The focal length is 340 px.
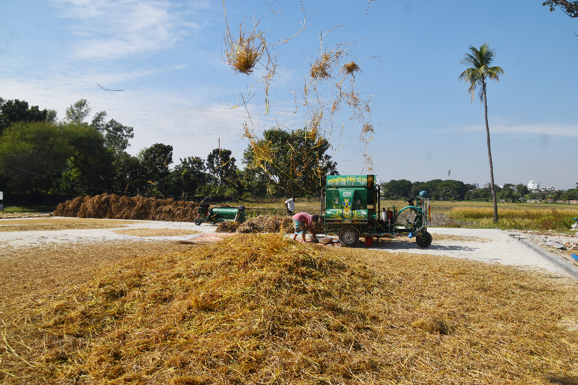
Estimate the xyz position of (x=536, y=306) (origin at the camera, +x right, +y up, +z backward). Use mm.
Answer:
(3580, -1649, -4922)

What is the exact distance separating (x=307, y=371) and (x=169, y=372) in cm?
117

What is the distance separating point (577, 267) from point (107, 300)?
31.9ft

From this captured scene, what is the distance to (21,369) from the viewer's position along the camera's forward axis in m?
3.00

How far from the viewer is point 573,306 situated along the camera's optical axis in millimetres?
4949

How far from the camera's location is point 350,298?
184 inches

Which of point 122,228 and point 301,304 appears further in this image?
point 122,228

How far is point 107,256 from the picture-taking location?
8156 mm

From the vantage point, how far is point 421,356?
327 centimetres

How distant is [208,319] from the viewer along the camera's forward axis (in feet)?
12.4

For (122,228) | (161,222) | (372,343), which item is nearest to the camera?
(372,343)

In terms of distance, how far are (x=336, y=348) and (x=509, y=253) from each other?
9150 millimetres

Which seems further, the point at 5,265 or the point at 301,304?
the point at 5,265

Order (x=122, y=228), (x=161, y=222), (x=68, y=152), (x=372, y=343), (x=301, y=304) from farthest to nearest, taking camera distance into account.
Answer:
(x=68, y=152)
(x=161, y=222)
(x=122, y=228)
(x=301, y=304)
(x=372, y=343)

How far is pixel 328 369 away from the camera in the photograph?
2.97 meters

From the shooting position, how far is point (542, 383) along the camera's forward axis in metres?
2.86

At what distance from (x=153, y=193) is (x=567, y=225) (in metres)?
32.3

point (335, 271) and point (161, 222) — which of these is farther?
point (161, 222)

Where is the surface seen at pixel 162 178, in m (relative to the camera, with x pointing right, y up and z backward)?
(-12.77, 1.43, -34.44)

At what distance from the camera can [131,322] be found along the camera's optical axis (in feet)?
12.7

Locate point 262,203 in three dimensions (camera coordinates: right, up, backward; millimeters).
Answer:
(-1619, -648, -20547)

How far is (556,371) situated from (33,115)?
51.3 meters

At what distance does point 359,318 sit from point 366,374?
1179 millimetres
